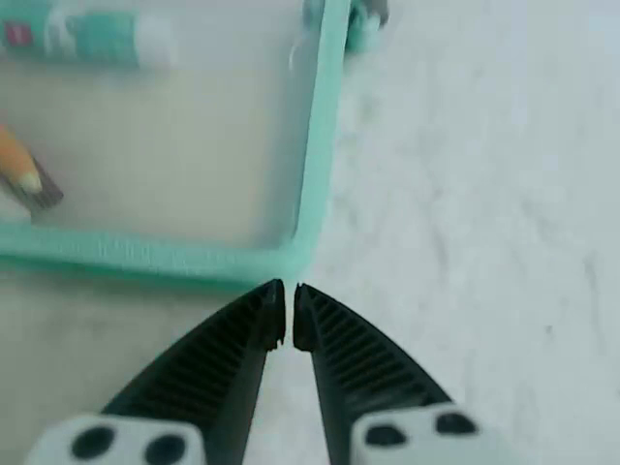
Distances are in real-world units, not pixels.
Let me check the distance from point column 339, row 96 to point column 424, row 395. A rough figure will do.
about 147 mm
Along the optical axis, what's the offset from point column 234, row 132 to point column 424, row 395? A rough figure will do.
about -100 mm
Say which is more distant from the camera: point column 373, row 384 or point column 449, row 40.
point column 449, row 40
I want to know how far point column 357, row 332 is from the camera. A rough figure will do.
about 112 mm
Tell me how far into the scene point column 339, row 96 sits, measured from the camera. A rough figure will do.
about 200 mm
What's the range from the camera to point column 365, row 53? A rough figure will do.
about 211 mm
